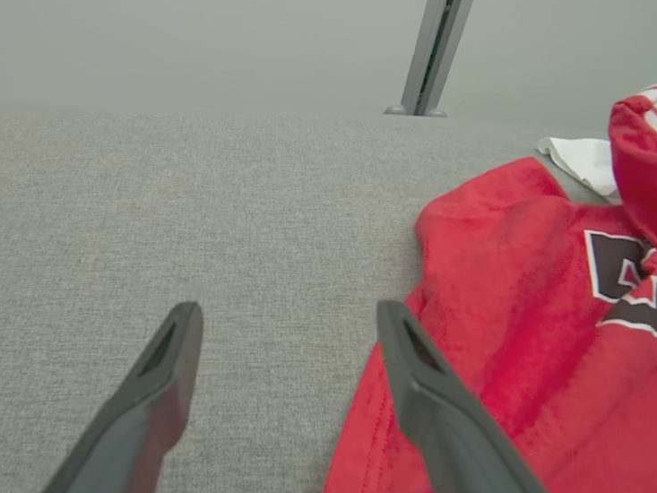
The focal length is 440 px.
lens-to-spot at [305, 384] distance	0.185 meters
nearer the camera, the spot at [380, 4] or the spot at [479, 169]	the spot at [479, 169]
the spot at [608, 199] observed depth	0.328 meters
